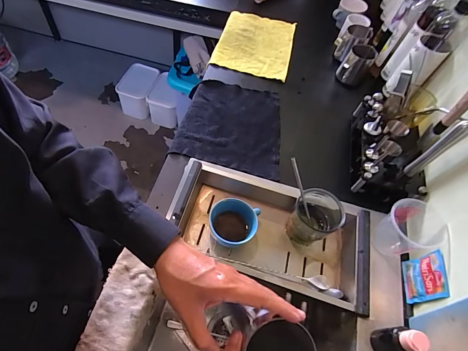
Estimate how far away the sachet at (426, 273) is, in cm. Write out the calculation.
Edge pixels: (422, 255), (428, 302)
True span ~ 8.0 cm
Apparent span = sqrt((428 - 422)**2 + (302 - 255)**2) = 47 px
Focal length ~ 290 px
Depth = focal length * true span / apparent span = 290 * 8.0 / 47 = 49.4 cm
